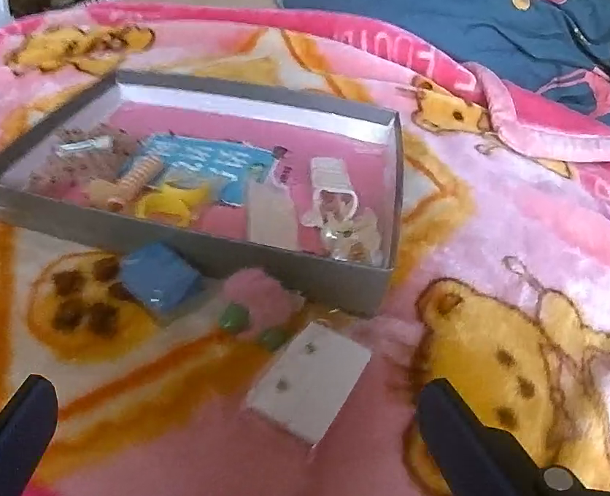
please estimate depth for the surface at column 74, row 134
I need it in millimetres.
336 mm.
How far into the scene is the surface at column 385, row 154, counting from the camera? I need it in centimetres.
41.7 cm.
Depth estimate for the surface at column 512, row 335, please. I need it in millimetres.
263 mm.
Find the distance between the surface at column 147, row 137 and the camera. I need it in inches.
15.5 in.
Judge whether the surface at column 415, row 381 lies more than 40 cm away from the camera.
No.
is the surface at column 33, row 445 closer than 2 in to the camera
No.
